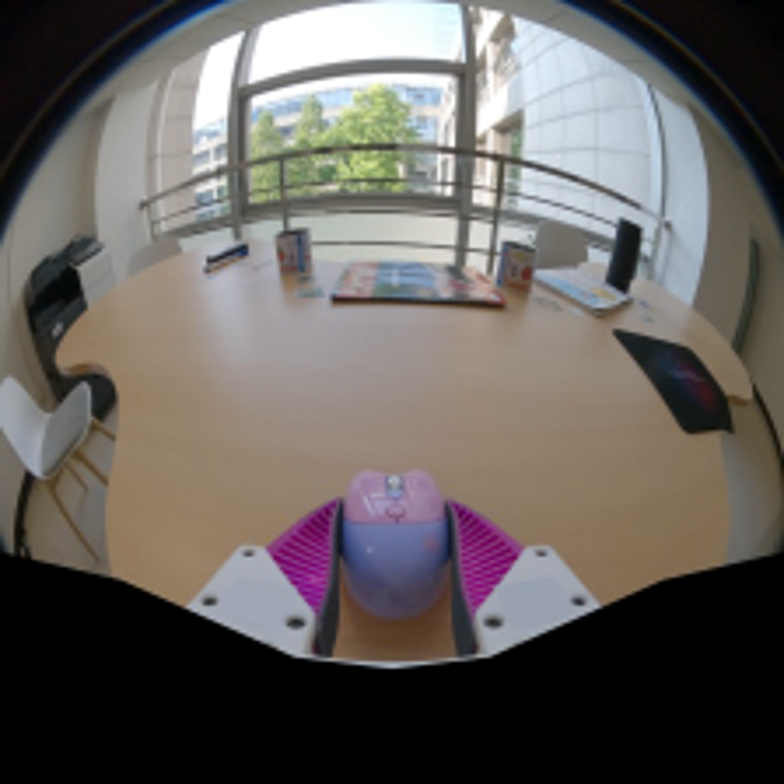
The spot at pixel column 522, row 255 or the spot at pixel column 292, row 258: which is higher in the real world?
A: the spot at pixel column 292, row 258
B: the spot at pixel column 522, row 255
B
